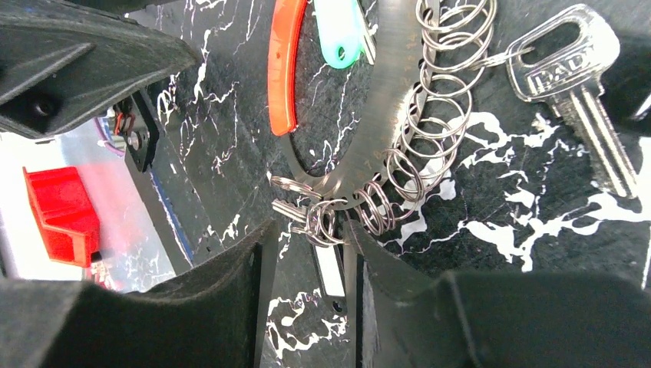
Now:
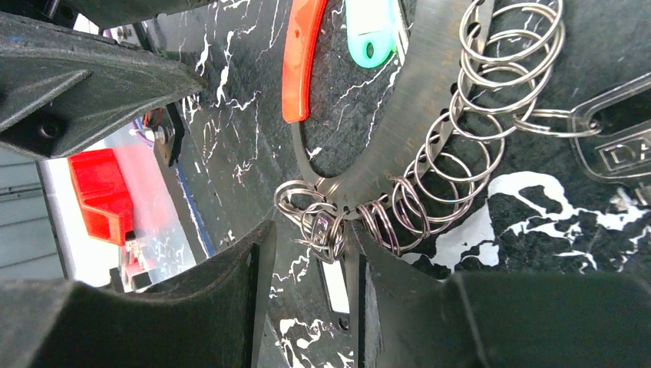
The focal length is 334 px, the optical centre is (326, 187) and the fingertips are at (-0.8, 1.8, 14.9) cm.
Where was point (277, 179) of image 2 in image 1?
[257, 161]
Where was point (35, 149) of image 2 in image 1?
[31, 124]
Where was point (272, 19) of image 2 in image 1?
[249, 14]
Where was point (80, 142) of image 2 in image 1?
[76, 117]
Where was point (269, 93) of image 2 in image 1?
[247, 81]
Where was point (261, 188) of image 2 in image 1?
[241, 175]
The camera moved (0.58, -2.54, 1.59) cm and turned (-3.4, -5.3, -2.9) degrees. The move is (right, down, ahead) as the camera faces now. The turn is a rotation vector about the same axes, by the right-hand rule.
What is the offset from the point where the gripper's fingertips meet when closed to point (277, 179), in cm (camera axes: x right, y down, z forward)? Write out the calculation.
In image 1: (257, 161)
Lens distortion: small
Corrected for the turn = (257, 161) rotated by (3.4, 5.3, 2.9) degrees = (290, 139)
Parallax in y = 139 - 179 = -40 px
Pixels from centre = 139 - 187 = -48 px
Depth = (focal length × move down - pixels from centre × move ahead) / parallax = (334 × (-2.54) - (-48) × 1.59) / (-40) = (-848.36 - (-76.32)) / (-40) = -772.04 / (-40) = 19.3 cm
Right of the camera = (x - centre x) × depth / focal length = (277 - 326) × 19.3 / 334 = -2.8 cm
Down from the camera = (y - centre y) × depth / focal length = (179 - 187) × 19.3 / 334 = -0.5 cm
Offset = (right, down, depth) - fingertips = (-2.8, -0.5, 19.3) - (-0.8, 1.8, 14.9) = (-2.0, -2.3, 4.4) cm
Is that point where the fingertips would close? no
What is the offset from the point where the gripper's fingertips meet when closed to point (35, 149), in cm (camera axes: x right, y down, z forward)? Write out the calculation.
In image 1: (31, 124)
Lens distortion: small
Corrected for the turn = (31, 124) rotated by (3.4, 5.3, 2.9) degrees = (82, 95)
Parallax in y = 95 - 149 = -54 px
Pixels from centre = 95 - 187 = -92 px
Depth = (focal length × move down - pixels from centre × move ahead) / parallax = (334 × (-2.54) - (-92) × 1.59) / (-54) = (-848.36 - (-146.28)) / (-54) = -702.08 / (-54) = 13.0 cm
Right of the camera ≈ -11.5 cm
Down from the camera ≈ -1.5 cm
Offset = (right, down, depth) - fingertips = (-11.5, -1.5, 13.0) - (-0.8, 1.8, 14.9) = (-10.7, -3.3, -1.9) cm
Is that point where the fingertips would close? no
